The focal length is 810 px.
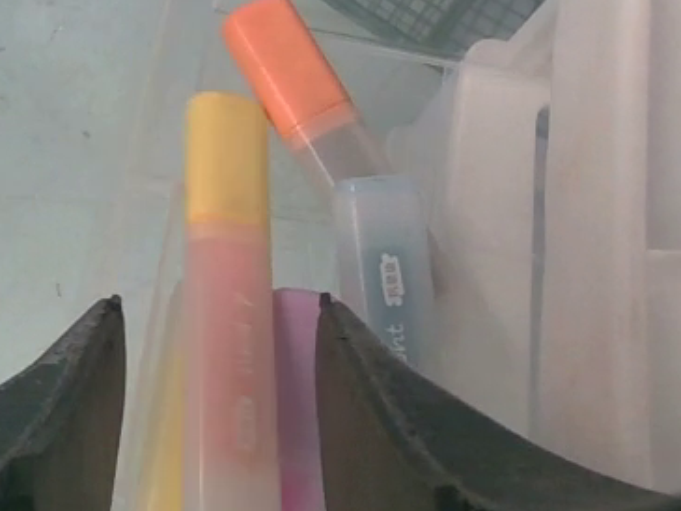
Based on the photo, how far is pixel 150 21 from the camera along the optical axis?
392mm

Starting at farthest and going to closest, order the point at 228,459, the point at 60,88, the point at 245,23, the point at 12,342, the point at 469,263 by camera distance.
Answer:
the point at 60,88 > the point at 12,342 > the point at 469,263 > the point at 245,23 > the point at 228,459

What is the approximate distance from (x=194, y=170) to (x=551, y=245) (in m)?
0.089

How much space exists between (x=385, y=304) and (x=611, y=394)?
63 millimetres

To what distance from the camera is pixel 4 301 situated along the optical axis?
33.8 centimetres

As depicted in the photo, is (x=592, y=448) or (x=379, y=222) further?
(x=379, y=222)

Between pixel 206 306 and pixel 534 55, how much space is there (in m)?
0.141

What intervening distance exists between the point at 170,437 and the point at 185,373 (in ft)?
0.052

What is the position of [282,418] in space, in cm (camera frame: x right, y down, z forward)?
(-1.5, 4.0, 20.1)

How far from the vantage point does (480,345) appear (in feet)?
0.799

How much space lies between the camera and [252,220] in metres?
0.205

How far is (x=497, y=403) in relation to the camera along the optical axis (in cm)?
24.1

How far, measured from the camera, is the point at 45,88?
369 millimetres

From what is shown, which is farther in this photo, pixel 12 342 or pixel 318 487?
pixel 12 342

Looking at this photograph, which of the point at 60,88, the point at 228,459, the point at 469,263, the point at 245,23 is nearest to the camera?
the point at 228,459

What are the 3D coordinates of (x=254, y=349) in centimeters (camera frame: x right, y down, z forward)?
(-2.1, 2.2, 19.3)

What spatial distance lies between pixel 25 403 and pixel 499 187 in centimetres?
19.0

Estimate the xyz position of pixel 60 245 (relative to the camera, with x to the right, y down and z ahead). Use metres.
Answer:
(-0.127, -0.005, 0.351)

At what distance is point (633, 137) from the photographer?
0.548 ft

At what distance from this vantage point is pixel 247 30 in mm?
226

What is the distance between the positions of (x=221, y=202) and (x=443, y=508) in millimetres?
147

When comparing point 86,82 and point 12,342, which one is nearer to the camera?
point 12,342

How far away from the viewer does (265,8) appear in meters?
0.229
